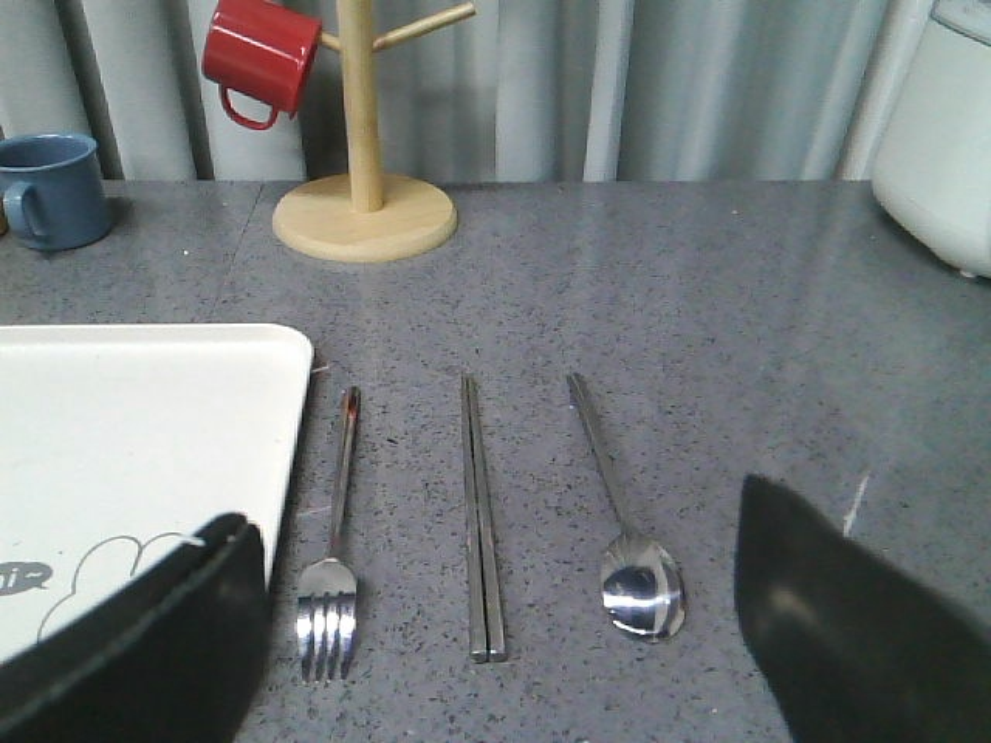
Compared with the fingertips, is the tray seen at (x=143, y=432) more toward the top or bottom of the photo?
Top
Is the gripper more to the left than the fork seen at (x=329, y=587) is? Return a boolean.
False
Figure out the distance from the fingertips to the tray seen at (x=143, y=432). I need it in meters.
0.352 meters
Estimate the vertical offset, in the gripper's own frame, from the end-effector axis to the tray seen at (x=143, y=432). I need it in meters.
0.113 meters down
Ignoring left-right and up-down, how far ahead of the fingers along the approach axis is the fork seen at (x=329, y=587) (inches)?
6.7 inches
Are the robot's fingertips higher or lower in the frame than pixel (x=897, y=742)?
Higher
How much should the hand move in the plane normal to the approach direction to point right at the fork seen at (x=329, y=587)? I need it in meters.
0.073 meters left, 0.136 meters down
